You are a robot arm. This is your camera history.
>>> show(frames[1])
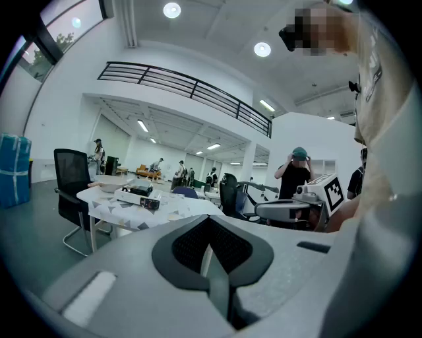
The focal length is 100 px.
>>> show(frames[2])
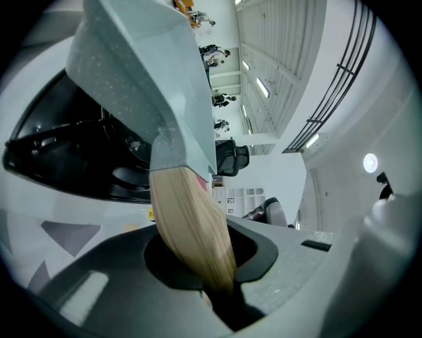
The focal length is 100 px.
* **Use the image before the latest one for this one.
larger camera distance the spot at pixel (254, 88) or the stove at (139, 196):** spot at pixel (254, 88)
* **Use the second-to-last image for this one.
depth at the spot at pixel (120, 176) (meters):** 4.31
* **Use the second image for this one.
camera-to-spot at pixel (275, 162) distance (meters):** 3.03
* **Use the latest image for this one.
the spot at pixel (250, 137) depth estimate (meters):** 2.56
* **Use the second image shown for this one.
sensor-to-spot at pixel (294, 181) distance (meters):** 2.71
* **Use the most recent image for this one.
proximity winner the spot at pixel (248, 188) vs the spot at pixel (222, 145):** spot at pixel (222, 145)
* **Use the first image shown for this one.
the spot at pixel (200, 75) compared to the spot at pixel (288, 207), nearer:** spot at pixel (288, 207)
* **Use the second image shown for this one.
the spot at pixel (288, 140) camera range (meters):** 2.28
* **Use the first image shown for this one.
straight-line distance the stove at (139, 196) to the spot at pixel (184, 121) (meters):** 3.11
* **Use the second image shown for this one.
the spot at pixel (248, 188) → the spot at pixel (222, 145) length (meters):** 2.12
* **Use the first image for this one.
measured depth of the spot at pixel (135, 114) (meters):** 2.96
